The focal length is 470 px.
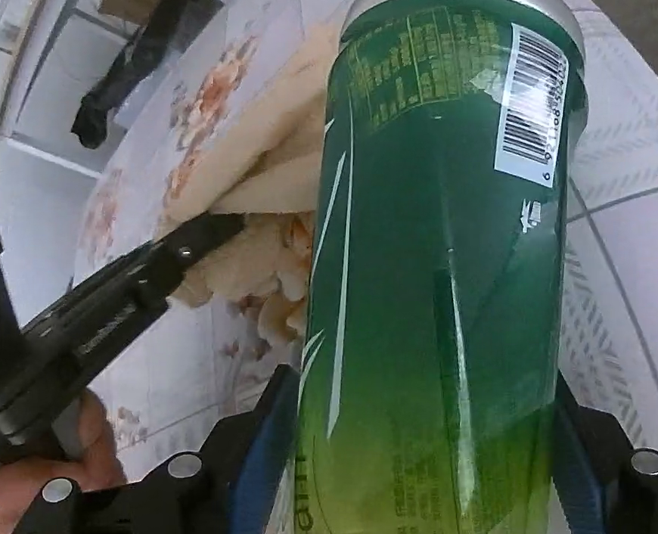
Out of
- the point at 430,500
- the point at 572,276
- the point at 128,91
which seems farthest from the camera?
the point at 128,91

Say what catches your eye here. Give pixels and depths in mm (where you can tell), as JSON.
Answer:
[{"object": "green-labelled plastic bottle", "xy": [446, 277], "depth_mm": 94}, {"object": "paper", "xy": [265, 141]}]

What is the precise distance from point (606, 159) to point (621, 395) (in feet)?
0.298

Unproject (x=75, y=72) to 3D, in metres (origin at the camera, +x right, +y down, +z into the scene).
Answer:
(-1.001, -0.711, 1.479)

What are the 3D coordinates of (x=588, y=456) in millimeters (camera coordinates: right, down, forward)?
(50, 39, 77)

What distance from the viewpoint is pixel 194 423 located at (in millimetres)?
312

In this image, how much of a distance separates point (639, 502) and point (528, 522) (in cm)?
2.8

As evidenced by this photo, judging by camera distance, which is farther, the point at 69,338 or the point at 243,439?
the point at 69,338

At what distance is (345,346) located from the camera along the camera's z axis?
10.0 centimetres

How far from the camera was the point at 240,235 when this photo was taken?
0.223 m

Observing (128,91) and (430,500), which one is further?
(128,91)

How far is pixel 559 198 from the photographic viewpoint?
100 millimetres

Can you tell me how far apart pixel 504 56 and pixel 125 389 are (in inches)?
17.75

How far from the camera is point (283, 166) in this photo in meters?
0.211

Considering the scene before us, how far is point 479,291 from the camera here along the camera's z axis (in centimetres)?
9.3

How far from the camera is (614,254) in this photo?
138 millimetres

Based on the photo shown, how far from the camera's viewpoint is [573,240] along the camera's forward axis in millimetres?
147

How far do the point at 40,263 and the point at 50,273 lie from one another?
0.163 ft
